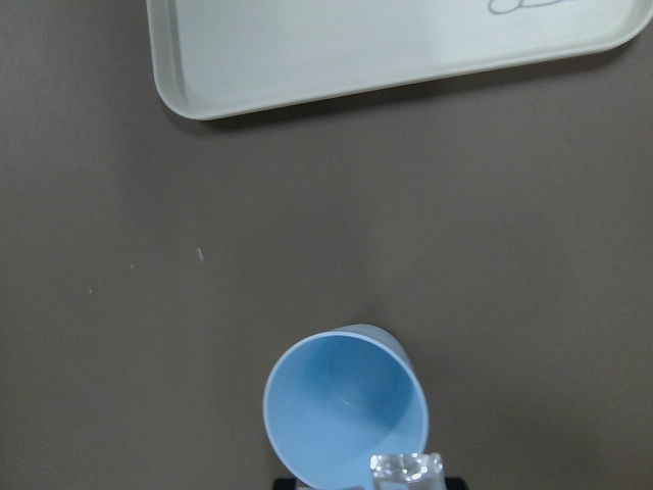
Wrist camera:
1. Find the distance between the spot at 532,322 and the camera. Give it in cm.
28.1 centimeters
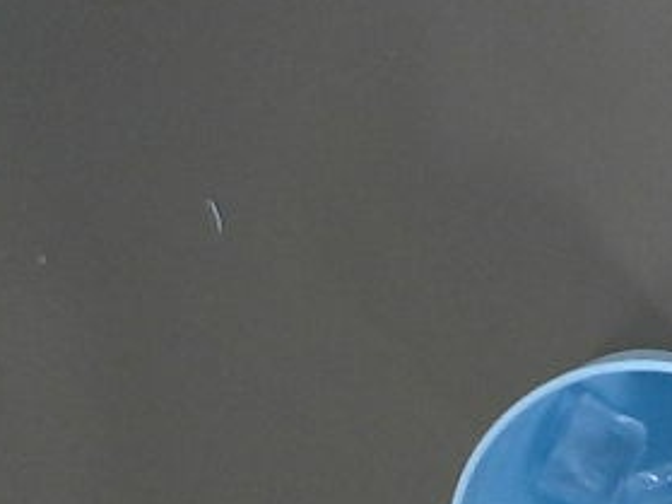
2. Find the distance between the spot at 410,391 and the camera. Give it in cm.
30.0 centimeters
